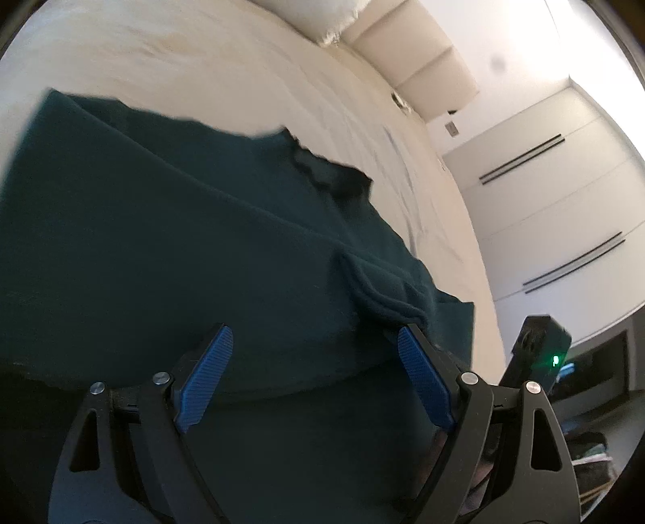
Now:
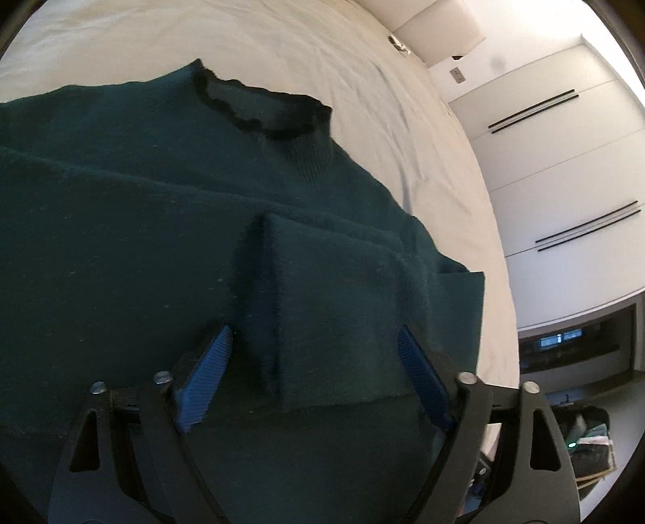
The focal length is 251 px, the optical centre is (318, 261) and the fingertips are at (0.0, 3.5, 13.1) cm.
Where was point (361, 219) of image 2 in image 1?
[386, 258]
